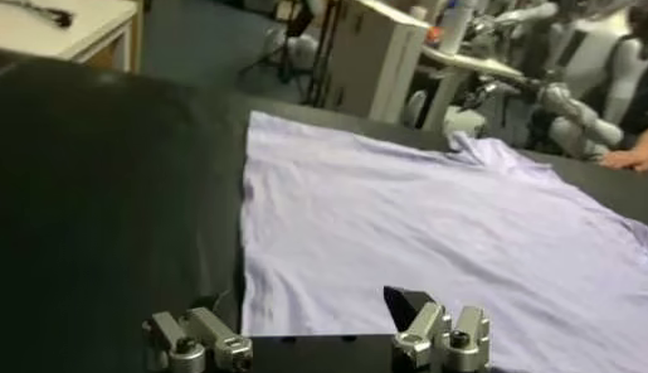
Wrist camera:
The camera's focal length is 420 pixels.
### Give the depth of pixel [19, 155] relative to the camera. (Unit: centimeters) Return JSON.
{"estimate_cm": 38.0}

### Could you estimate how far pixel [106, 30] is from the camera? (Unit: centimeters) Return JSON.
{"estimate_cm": 86.4}

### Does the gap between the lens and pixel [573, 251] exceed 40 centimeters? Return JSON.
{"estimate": true}

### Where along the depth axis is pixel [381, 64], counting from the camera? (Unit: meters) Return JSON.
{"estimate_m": 1.397}

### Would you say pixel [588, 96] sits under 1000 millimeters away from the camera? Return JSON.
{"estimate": false}

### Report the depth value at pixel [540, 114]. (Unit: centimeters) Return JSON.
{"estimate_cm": 222.0}

